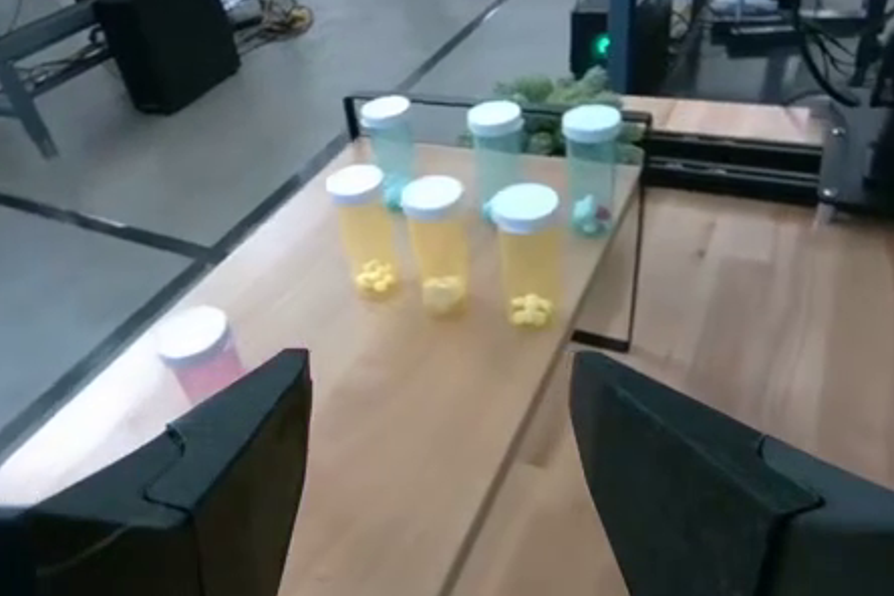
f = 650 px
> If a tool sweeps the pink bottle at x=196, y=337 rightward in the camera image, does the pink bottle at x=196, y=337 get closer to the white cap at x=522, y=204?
yes
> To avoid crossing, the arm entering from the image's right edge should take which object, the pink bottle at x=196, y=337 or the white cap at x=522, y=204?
the white cap
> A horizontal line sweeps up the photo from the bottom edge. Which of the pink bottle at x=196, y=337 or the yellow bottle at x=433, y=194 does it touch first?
the pink bottle
